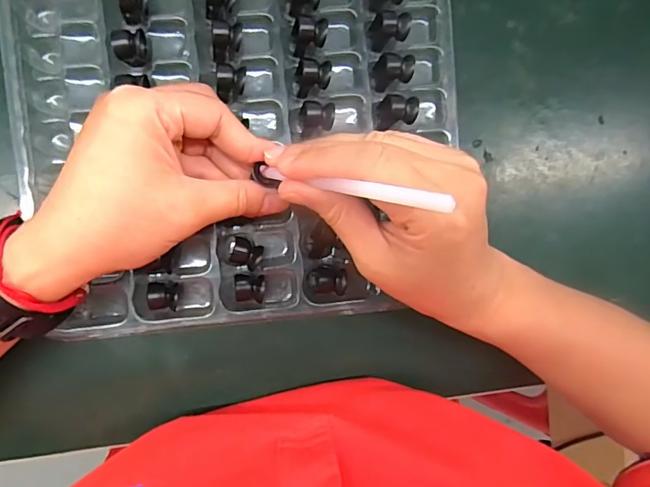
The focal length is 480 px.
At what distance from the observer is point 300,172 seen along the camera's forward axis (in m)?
0.22

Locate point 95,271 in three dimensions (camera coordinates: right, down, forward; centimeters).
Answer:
(-10.0, 1.2, 20.6)

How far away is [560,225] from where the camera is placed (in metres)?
0.34

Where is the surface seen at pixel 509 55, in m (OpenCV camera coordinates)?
(0.123, -0.126, 0.331)

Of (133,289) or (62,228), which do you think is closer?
(62,228)

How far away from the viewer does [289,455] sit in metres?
0.24

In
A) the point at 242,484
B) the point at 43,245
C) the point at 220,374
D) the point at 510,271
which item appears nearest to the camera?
the point at 43,245

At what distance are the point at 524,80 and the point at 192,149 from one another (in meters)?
0.23

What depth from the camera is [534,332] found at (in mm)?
265

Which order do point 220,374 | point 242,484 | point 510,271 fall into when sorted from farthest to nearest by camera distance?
point 220,374
point 510,271
point 242,484

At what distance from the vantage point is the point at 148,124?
0.668 feet

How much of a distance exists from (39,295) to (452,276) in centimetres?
18.3

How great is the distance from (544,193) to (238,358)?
23.2 centimetres

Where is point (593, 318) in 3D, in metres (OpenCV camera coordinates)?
(0.149, 0.042, 0.278)

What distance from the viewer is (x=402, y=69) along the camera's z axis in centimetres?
28.6

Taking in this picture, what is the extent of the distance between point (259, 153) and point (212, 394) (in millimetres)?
163

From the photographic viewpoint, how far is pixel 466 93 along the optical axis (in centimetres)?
32.7

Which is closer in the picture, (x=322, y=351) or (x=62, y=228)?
(x=62, y=228)

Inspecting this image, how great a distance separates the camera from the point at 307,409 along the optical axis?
0.27 metres

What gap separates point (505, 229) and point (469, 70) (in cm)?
10.9

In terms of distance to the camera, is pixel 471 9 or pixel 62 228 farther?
pixel 471 9

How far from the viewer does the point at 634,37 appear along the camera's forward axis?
1.108ft

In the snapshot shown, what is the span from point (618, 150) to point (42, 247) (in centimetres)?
35.5
